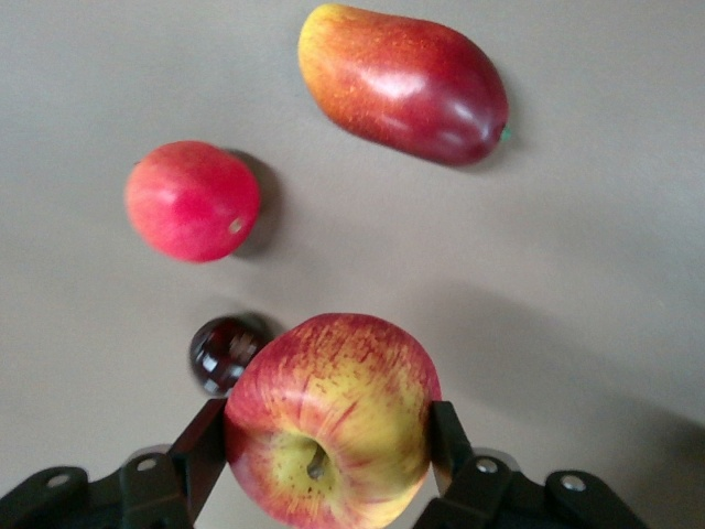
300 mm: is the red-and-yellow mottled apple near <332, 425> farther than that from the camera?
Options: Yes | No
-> No
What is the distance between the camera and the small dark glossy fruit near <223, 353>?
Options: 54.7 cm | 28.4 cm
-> 28.4 cm
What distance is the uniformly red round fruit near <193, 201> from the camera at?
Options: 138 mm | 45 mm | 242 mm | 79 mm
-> 242 mm
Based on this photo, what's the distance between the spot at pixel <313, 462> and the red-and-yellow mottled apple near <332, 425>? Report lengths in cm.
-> 2.1 cm.
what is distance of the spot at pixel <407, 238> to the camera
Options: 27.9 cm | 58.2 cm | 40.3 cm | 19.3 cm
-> 27.9 cm
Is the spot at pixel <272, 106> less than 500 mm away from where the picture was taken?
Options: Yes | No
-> Yes
